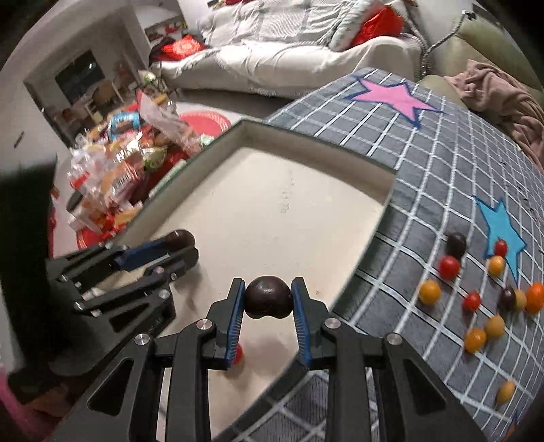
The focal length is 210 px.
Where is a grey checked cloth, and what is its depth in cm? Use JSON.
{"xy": [408, 177], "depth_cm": 20.1}
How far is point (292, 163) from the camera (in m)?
0.24
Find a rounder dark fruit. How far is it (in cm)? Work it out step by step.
Pixel: (269, 296)
Endpoints: (268, 275), (269, 315)
Apparent span = √((269 − 268)² + (315 − 275)²) = 40 px
Real span ≈ 2.2 cm
Depth = focal length × real span ÷ apparent span = 210 × 2.2 ÷ 40 = 11.6 cm
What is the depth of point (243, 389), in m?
0.13
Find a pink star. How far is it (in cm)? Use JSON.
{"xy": [394, 95], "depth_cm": 30.4}
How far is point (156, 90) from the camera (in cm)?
172.0
